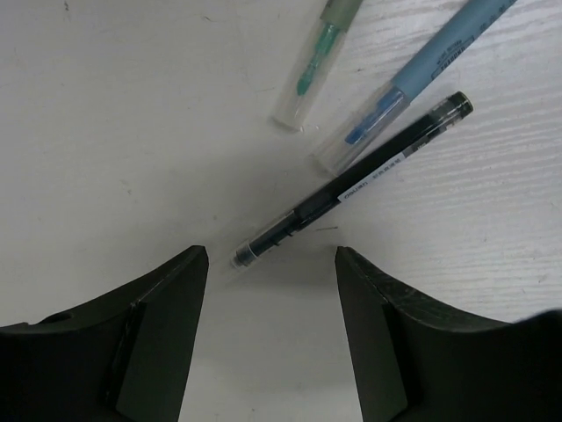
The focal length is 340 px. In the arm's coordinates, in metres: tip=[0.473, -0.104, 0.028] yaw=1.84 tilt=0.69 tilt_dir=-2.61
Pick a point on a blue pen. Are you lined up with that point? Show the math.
Blue pen: at (477, 15)
Spot straight below the gripper: (271, 250)
Offset right in the picture ~ 0.072 m
Offset up in the picture ~ 0.088 m
Picture right, in the arm's axes = (cos(yaw), sin(yaw)) = (cos(1.84), sin(1.84)) = (-0.266, 0.964)
Picture up, in the arm's axes = (-sin(yaw), cos(yaw)) = (-0.964, -0.266)
Move = offset right * picture right + offset up * picture up = 0.072 * (-0.266, 0.964) + 0.088 * (-0.964, -0.266) = (-0.104, 0.046) m
New position = tip + move = (0.473, -0.104) + (-0.104, 0.046) = (0.369, -0.058) m
Length of the move = sqrt((-0.104)**2 + 0.046**2) = 0.114 m
Lined up (within 0.02 m)? 0.114 >= 0.02, so no
